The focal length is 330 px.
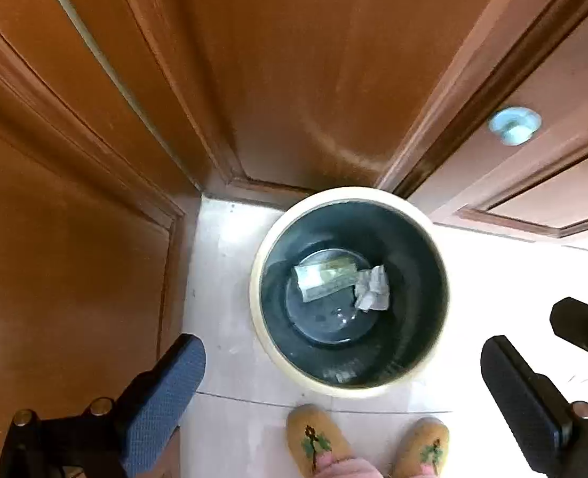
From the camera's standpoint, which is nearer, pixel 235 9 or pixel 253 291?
pixel 235 9

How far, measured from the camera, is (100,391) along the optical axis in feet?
0.89

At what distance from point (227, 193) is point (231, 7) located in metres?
0.40

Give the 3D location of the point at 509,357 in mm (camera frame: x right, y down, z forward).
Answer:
(66, 37, 82)

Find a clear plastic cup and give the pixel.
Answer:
(325, 277)

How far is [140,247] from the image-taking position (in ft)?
1.19

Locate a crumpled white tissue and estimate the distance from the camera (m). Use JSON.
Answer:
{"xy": [371, 288], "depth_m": 0.529}

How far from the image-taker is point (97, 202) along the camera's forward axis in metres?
0.26

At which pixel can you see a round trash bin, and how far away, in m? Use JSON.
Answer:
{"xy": [277, 353], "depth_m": 0.338}

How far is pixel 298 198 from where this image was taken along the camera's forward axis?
51.9cm

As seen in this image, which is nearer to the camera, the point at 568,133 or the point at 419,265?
the point at 568,133

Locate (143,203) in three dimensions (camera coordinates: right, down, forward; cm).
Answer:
(-17.8, -4.1, 35.7)

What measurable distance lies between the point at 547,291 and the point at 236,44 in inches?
29.97

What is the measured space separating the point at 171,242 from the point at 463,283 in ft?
1.74

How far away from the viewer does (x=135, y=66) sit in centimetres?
22.5

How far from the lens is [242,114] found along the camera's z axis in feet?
0.97

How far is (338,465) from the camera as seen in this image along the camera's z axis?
46.6 cm

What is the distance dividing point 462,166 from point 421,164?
0.05 meters

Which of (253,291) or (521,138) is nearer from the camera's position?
(521,138)

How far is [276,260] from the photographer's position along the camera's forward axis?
423mm
